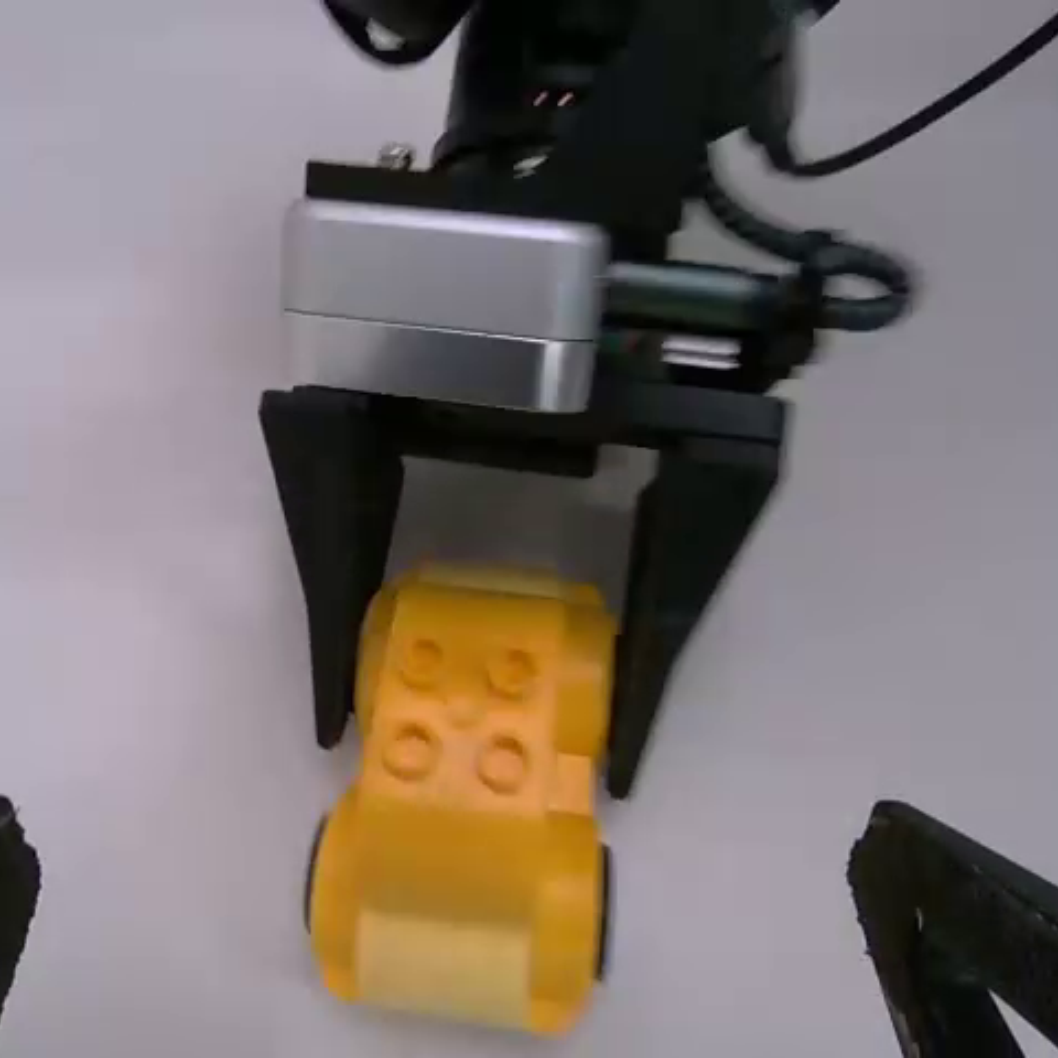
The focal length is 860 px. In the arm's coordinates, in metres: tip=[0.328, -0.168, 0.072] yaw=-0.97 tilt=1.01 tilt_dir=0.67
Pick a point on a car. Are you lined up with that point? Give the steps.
Car: at (481, 761)
Spot straight below the gripper: (484, 931)
Error right in the picture: about 0.001 m
Error up in the picture: about 0.028 m
Picture right, in the arm's axes = (cos(yaw), sin(yaw)) = (cos(-0.97), sin(-0.97)) = (0.565, -0.825)
Picture up, in the arm's axes = (-sin(yaw), cos(yaw)) = (0.825, 0.565)
Move = error right * picture right + error up * picture up = 0.001 * (0.565, -0.825) + 0.028 * (0.825, 0.565) = (0.024, 0.015) m
Goal = tip + move = (0.328, -0.168) + (0.024, 0.015) = (0.352, -0.153) m
Distance to move = sqrt(0.024^2 + 0.015^2) = 0.028 m
Lined up (within 0.02 m)? 0.028 >= 0.02, so no
